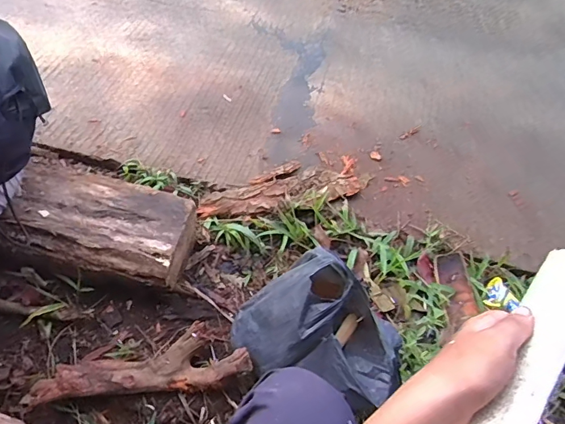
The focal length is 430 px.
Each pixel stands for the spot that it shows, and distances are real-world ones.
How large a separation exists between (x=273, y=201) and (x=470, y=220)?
51.5cm

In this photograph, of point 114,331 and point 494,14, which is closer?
point 114,331

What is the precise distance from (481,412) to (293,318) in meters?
0.410

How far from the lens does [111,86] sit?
1317mm

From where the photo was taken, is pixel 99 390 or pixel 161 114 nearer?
pixel 99 390

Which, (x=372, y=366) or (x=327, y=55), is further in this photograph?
(x=327, y=55)

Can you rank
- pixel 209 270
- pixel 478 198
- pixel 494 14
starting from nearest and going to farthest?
pixel 209 270, pixel 478 198, pixel 494 14

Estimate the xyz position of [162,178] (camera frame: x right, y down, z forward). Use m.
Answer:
(-0.311, -0.086, 1.107)

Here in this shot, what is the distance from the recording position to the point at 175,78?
1.355 meters

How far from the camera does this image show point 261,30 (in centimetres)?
157.6

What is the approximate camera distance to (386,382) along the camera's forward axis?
77.3 centimetres

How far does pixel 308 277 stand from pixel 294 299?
0.144 ft

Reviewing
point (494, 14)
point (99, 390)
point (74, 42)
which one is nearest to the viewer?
point (99, 390)

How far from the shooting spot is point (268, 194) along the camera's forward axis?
109.4cm

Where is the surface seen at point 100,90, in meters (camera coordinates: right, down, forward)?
(-0.563, -0.376, 1.303)

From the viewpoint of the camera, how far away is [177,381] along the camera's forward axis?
31.25 inches

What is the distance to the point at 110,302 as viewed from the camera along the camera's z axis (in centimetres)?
91.4

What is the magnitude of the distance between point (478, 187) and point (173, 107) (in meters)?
0.881

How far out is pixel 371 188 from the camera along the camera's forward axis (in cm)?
118.1

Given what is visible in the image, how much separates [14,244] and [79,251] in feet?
0.510

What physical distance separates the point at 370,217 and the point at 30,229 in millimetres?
766

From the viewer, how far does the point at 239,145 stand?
3.963ft

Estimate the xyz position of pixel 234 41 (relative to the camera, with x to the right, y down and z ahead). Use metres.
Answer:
(-0.166, -0.589, 1.490)
